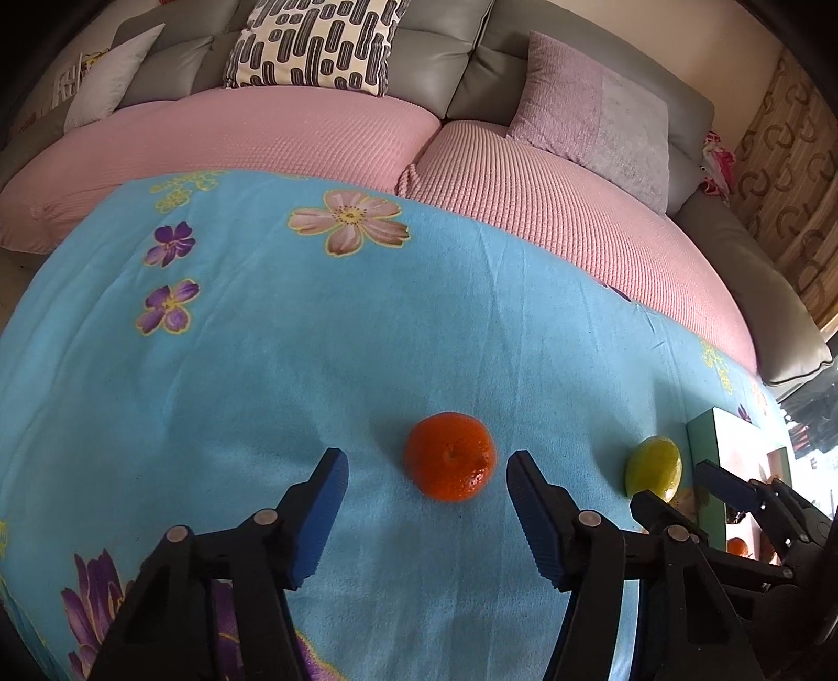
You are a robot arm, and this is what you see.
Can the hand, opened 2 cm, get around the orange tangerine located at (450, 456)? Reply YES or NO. NO
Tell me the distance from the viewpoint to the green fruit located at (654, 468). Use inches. 5.8
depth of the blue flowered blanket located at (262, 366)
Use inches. 5.7
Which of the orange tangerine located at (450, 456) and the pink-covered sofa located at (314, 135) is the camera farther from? pink-covered sofa
